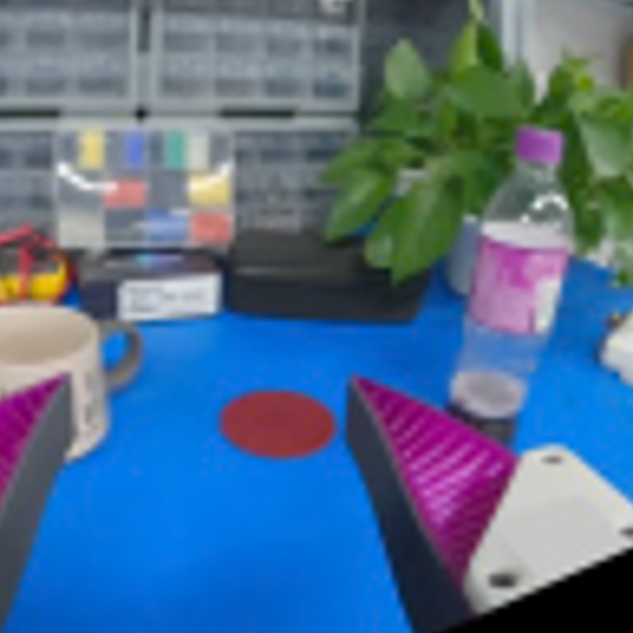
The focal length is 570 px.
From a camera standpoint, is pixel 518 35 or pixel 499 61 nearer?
pixel 499 61

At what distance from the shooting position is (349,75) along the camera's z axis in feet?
2.236

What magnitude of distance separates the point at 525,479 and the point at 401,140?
54.8 centimetres

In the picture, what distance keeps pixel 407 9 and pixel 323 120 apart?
1.149ft

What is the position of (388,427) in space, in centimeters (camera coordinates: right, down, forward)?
(1.8, 2.8, 14.0)

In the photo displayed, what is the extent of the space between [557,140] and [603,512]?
0.908ft

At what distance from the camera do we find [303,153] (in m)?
0.704

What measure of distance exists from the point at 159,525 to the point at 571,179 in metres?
0.455

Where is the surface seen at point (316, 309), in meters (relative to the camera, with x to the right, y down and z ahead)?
(0.000, -0.006, 0.603)

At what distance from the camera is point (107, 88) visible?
563 mm

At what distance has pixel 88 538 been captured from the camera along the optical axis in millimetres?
305

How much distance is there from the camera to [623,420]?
454 millimetres

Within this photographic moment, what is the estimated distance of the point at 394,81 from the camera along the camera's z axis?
0.562m

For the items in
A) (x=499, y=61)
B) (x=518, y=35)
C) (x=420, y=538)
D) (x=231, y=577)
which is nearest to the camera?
(x=420, y=538)

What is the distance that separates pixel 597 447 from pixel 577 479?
1.236 feet

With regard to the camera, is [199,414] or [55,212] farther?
[55,212]

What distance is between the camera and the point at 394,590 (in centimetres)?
29.8

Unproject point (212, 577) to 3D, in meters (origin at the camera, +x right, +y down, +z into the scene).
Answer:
(-0.050, 0.153, 0.298)

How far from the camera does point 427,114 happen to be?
1.933ft

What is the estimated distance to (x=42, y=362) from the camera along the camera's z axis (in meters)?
0.394

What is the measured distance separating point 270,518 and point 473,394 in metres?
0.150

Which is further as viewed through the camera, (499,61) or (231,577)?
(499,61)

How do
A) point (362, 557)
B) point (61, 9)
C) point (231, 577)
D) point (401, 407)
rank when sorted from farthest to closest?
point (61, 9) > point (362, 557) > point (231, 577) > point (401, 407)
